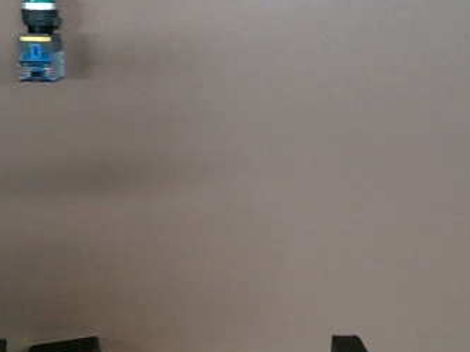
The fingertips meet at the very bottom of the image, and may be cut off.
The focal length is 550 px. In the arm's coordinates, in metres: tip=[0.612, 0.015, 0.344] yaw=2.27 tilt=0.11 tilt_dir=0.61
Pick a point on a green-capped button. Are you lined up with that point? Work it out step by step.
Green-capped button: pixel (41, 33)
Where the gripper would land: (194, 128)
Offset right in the picture ≈ -0.125 m
Offset up in the picture ≈ 0.088 m
Picture right, in the arm's axes = (cos(yaw), sin(yaw)) = (cos(2.27), sin(2.27)) = (-0.644, 0.765)
Picture up, in the arm's axes = (-sin(yaw), cos(yaw)) = (-0.765, -0.644)
Move = offset right · picture right + offset up · picture up = -0.125 · (-0.644, 0.765) + 0.088 · (-0.765, -0.644) = (0.013, -0.152) m
Target = tip + move = (0.612, 0.015) + (0.013, -0.152) = (0.625, -0.137) m
Distance to move = √(0.013² + (-0.152)²) = 0.153 m
Lined up (within 0.02 m)? 0.153 ≥ 0.02, so no
